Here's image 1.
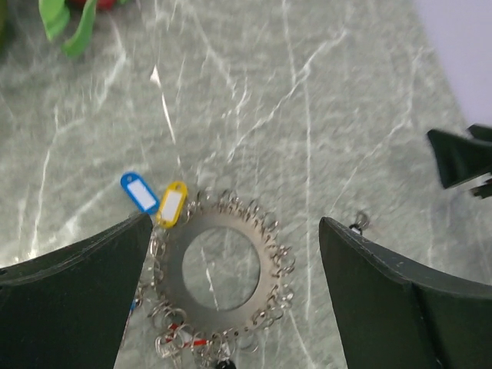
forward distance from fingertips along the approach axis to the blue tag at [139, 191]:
105 mm
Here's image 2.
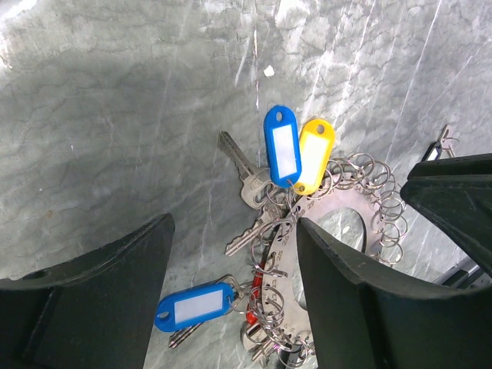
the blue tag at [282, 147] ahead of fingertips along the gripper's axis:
49 mm
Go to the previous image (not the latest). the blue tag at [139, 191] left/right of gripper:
Left
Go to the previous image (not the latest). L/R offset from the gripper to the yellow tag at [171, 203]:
Left by 71 mm
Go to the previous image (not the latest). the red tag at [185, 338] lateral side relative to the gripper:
Left
